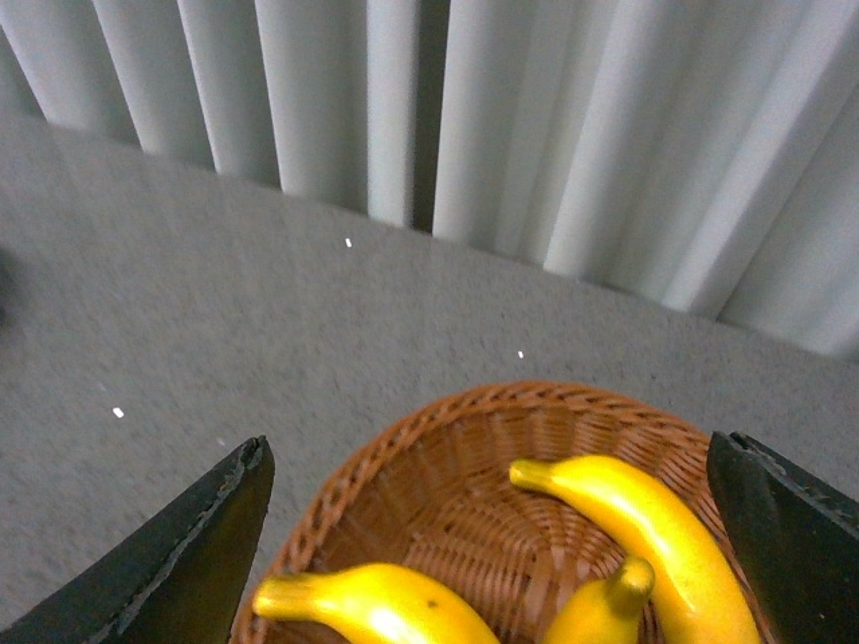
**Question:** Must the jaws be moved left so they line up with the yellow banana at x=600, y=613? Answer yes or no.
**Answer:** no

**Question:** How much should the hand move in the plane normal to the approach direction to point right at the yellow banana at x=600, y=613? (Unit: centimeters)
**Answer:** 5.8 cm to the right, 13.1 cm down

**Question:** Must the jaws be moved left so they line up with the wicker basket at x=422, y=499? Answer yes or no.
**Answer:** yes

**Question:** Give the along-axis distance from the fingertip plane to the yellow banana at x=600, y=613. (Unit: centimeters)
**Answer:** around 4.8 cm

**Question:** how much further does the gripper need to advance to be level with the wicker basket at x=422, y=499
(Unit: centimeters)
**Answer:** around 13.6 cm

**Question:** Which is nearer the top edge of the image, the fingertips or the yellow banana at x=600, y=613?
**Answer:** the fingertips

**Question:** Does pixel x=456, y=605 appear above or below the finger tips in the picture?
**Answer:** below

